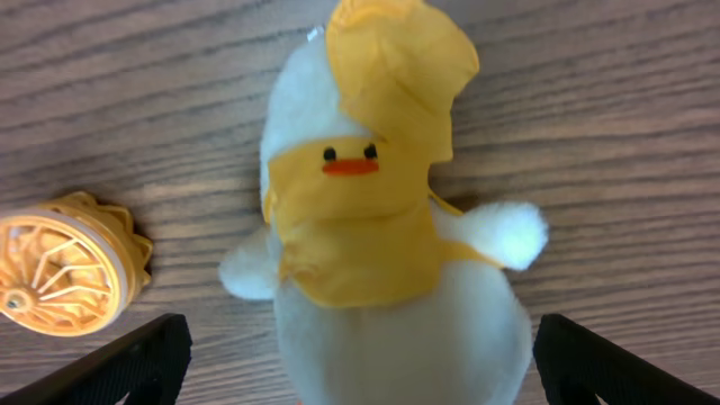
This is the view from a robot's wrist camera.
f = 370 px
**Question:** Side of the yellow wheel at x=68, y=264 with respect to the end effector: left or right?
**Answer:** left

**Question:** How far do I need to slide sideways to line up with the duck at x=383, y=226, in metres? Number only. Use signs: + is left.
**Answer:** -0.006

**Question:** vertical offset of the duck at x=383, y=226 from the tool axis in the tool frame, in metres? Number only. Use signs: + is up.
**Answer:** +0.030

